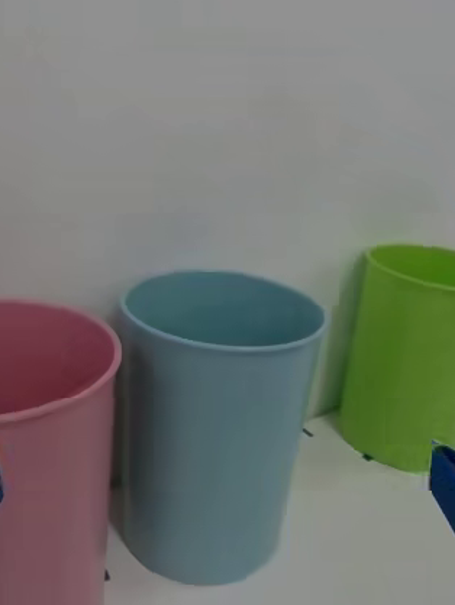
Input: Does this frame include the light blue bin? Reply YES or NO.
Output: YES
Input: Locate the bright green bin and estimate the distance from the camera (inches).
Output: (426,348), 23.3 inches
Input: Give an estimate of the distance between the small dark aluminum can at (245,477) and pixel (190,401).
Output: I don't see the small dark aluminum can anywhere in the frame.
